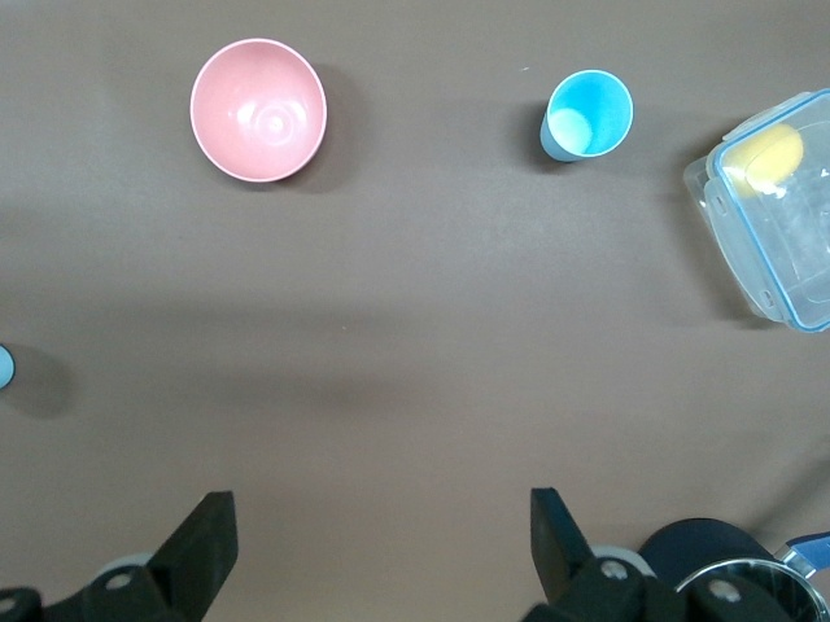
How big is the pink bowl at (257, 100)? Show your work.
Actual size ~ 13.8 cm
Edge pixels: (258, 39), (258, 182)
Size in pixels = 182 - 39 = 143 px
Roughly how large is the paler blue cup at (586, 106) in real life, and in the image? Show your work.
Actual size ~ 8.9 cm
Edge pixels: (586, 70), (586, 157)
Size in pixels = 157 - 70 = 87 px
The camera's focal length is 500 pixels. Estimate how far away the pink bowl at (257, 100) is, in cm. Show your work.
Distance = focal length * actual size / size in pixels = 500 * 13.8 / 143 = 48.3 cm
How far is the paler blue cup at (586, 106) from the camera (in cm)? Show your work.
Distance = focal length * actual size / size in pixels = 500 * 8.9 / 87 = 51.1 cm
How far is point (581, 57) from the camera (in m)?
0.520
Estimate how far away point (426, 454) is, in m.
0.576
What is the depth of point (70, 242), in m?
0.563
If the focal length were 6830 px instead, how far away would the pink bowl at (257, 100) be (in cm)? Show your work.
Distance = focal length * actual size / size in pixels = 6830 * 13.8 / 143 = 659.1 cm
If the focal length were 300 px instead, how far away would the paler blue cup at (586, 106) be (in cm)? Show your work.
Distance = focal length * actual size / size in pixels = 300 * 8.9 / 87 = 30.7 cm
